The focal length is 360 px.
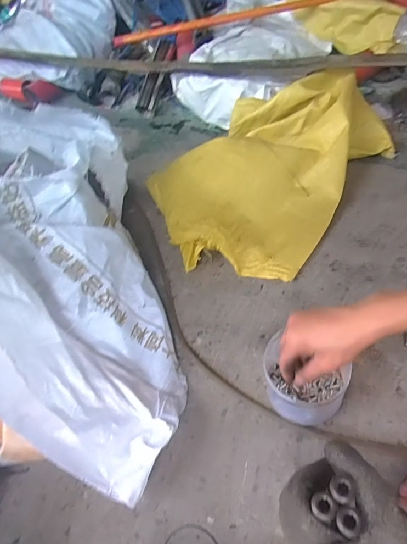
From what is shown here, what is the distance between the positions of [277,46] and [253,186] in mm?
555

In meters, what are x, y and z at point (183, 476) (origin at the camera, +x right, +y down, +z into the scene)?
(-0.026, 0.279, 0.488)

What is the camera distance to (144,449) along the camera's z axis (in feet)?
1.516

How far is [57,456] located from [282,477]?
0.290 m

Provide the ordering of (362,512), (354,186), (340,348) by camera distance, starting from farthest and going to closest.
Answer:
(354,186)
(340,348)
(362,512)

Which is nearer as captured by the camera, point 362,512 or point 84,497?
point 362,512

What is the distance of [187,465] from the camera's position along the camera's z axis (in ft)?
1.632

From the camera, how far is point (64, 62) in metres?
1.301

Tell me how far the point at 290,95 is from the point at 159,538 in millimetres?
911

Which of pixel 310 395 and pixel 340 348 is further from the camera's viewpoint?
pixel 310 395

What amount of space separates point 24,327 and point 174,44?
3.711 ft

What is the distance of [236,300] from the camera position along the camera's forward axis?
0.671 m

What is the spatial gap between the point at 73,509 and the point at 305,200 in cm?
68.7

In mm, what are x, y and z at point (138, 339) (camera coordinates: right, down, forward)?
(-103, 111, 596)

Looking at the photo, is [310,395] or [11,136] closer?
[310,395]

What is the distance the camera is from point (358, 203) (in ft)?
2.576

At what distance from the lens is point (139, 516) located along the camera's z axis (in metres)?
0.464

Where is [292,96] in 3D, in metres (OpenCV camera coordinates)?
(0.217, -0.418, 0.883)

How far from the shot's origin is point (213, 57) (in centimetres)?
106.0

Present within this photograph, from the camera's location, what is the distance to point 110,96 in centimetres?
133.4

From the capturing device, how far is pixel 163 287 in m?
0.724

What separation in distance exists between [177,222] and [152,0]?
46.16 inches

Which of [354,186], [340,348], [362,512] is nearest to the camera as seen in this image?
[362,512]
